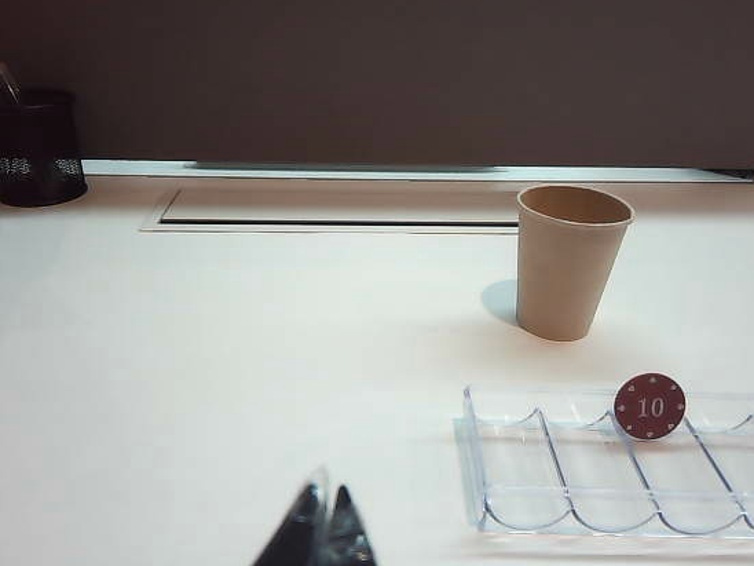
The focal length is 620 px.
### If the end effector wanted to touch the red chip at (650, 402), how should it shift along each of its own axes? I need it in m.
The TCP reaches the red chip at (650, 402) after a tool-frame translation of 0.152 m right, 0.154 m down and 0.199 m forward.

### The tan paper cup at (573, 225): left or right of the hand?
In this image, the tan paper cup at (573, 225) sits on the gripper's right.

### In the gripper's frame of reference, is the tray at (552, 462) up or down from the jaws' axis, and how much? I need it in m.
The up/down offset of the tray at (552, 462) from the tool axis, in gripper coordinates, is 0.171 m down.

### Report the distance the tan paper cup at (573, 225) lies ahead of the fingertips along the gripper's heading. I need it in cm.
The approach-axis offset between the TCP and the tan paper cup at (573, 225) is 29.1 cm.

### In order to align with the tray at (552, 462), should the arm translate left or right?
In the photo, the tray at (552, 462) is found to the right of the gripper.

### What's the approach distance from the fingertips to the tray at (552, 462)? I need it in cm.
Only counting the approach direction, the tray at (552, 462) is forward of the fingertip plane by 17.1 cm.

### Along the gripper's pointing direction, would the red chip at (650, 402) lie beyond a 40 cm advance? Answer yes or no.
No.

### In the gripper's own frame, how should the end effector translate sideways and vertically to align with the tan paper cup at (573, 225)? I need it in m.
To center the tan paper cup at (573, 225) on the tool axis, the gripper moves 0.125 m right and 0.092 m down.

